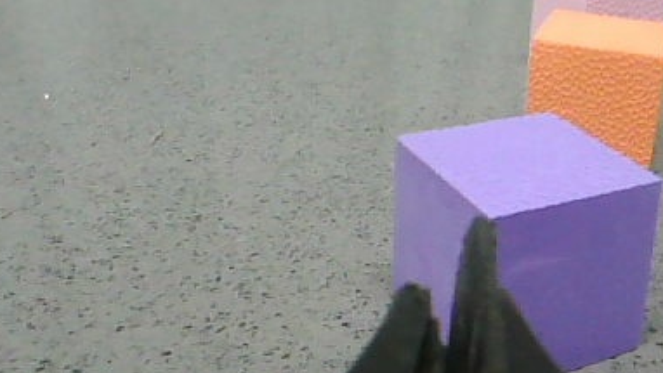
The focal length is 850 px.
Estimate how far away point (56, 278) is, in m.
0.29
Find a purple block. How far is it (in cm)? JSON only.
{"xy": [573, 209], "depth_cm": 23.6}
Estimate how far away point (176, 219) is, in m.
0.34
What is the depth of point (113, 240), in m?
0.32
